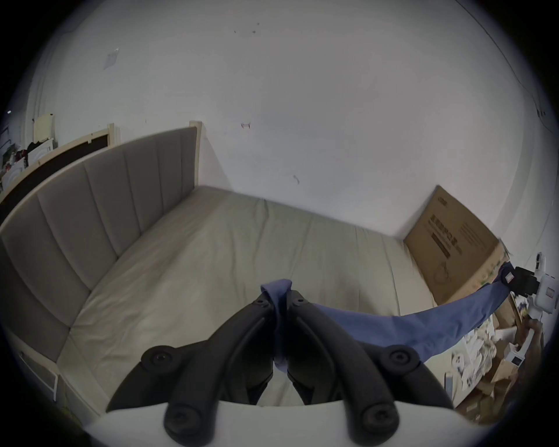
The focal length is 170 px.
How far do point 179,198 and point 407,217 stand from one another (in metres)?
1.41

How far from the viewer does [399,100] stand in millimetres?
545

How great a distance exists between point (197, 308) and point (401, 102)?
4.019 feet

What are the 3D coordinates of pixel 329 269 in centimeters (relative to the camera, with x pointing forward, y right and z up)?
(61.3, 19.5, -17.8)

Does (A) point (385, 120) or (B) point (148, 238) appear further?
(A) point (385, 120)

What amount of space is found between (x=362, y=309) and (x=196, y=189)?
1004 millimetres

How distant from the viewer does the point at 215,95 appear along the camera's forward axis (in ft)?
2.11

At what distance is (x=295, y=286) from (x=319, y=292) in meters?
0.09

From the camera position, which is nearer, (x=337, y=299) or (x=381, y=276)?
(x=337, y=299)

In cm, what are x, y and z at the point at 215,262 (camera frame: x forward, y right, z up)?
(51.6, -21.1, -12.7)

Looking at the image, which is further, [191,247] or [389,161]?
[389,161]

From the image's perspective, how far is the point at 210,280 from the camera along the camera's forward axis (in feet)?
1.50

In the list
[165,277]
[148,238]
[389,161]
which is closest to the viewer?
[165,277]

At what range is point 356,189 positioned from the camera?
87.0 centimetres

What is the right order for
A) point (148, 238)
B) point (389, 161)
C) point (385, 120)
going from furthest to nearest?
point (389, 161) → point (385, 120) → point (148, 238)

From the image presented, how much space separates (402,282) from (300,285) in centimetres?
56.2

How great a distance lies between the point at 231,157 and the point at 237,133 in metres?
0.14

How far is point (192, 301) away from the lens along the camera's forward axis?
384 mm

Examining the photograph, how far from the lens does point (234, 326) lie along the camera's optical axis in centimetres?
6.9

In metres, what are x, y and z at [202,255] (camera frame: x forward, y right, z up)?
(0.524, -0.264, -0.106)

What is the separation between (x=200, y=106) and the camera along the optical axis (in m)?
0.68

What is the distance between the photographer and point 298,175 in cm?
86.7

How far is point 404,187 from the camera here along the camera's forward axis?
0.81 m
